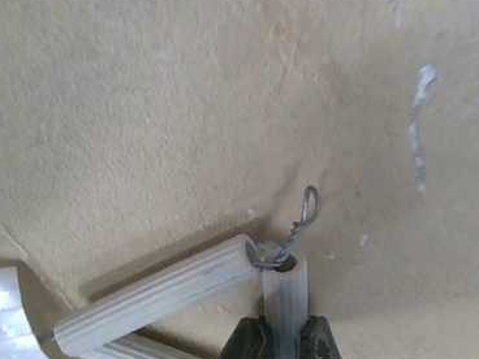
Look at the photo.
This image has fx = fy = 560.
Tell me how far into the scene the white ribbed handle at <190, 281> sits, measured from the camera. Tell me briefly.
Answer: Roughly 137 mm from the viewpoint.
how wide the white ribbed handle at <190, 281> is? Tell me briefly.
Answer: About 11 mm, judging by the image.
